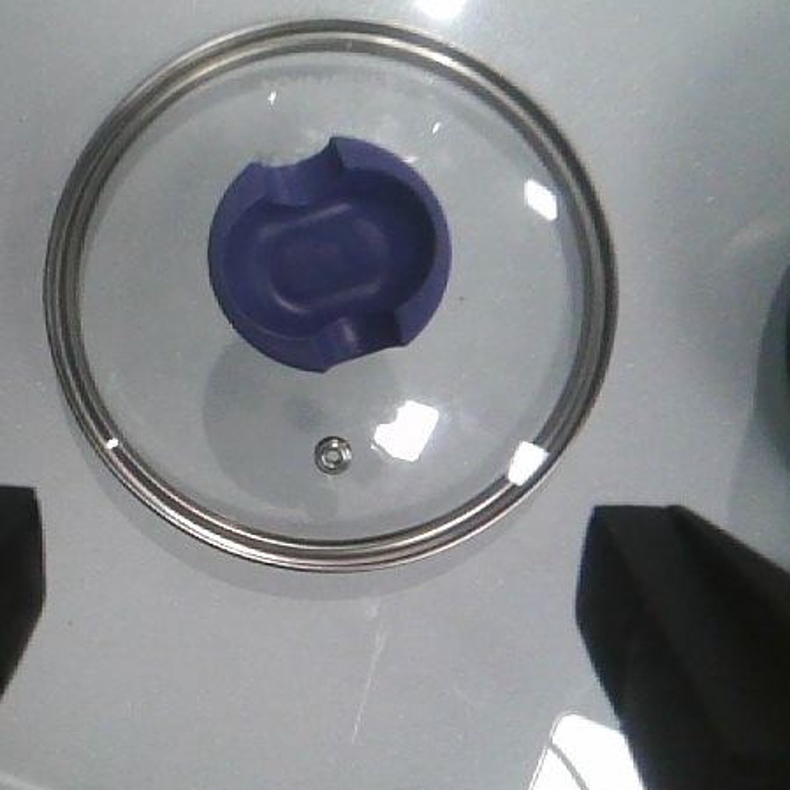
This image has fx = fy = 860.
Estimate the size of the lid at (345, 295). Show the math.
Real size ≈ 17.5 cm
Edges: (46, 295), (613, 295)
Size in pixels = 613 − 46 = 567 px
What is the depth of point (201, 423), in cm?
27.0
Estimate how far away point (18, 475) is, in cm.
26.9
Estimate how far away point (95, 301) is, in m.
0.276
